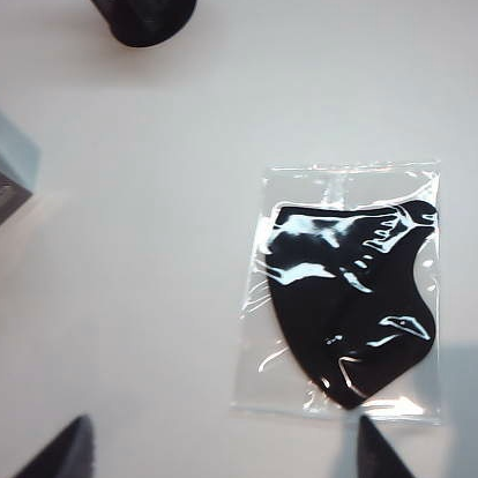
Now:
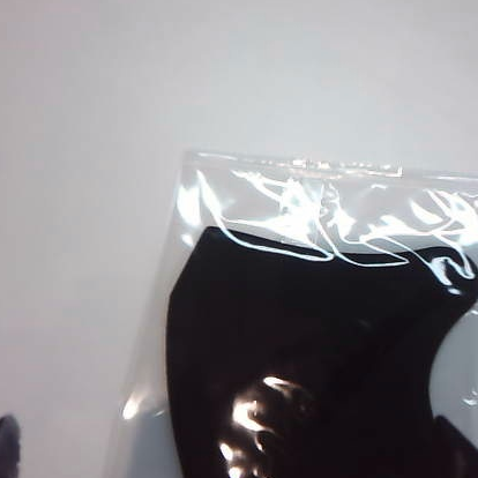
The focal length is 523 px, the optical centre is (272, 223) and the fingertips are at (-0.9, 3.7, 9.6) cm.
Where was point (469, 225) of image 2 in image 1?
[429, 187]
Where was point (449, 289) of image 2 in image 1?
[420, 223]
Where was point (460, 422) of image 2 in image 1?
[427, 300]
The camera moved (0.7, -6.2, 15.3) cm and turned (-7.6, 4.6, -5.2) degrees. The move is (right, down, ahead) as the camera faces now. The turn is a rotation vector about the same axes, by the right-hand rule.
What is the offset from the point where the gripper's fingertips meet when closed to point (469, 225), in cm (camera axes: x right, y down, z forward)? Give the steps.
Same point in image 1: (429, 187)
Lens distortion: small
With the camera's turn undone = (429, 187) rotated by (7.6, -4.6, 5.2) degrees = (392, 130)
Shift in y = 130 - 225 = -95 px
Pixels from centre = 130 - 223 = -93 px
Depth = (focal length * move down - pixels from centre * move ahead) / shift = (523 * (-6.2) - (-93) * 15.3) / (-95) = (-3242.6 - (-1422.9)) / (-95) = -1819.7 / (-95) = 19.2 cm
Right of the camera = (x - centre x) * depth / focal length = (469 - 272) * 19.2 / 523 = 7.2 cm
Down from the camera = (y - centre y) * depth / focal length = (225 - 223) * 19.2 / 523 = 0.1 cm
From the fingertips = (right, down, depth) - fingertips = (7.2, 0.1, 19.2) - (-0.9, 3.7, 9.6) = (8.1, -3.6, 9.6) cm
If I closed now, would that point be between the fingertips? no
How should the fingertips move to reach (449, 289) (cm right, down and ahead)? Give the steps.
Same point in image 1: (420, 223)
Lens distortion: small
With the camera's turn undone = (420, 223) rotated by (7.6, -4.6, 5.2) degrees = (379, 165)
Shift in y = 165 - 289 = -124 px
Pixels from centre = 165 - 223 = -58 px
Depth = (focal length * move down - pixels from centre * move ahead) / shift = (523 * (-6.2) - (-58) * 15.3) / (-124) = (-3242.6 - (-887.4)) / (-124) = -2355.2 / (-124) = 19.0 cm
Right of the camera = (x - centre x) * depth / focal length = (449 - 272) * 19.0 / 523 = 6.4 cm
Down from the camera = (y - centre y) * depth / focal length = (289 - 223) * 19.0 / 523 = 2.4 cm
From the fingertips = (right, down, depth) - fingertips = (6.4, 2.4, 19.0) - (-0.9, 3.7, 9.6) = (7.3, -1.3, 9.4) cm
If I closed now, would that point be between the fingertips? no
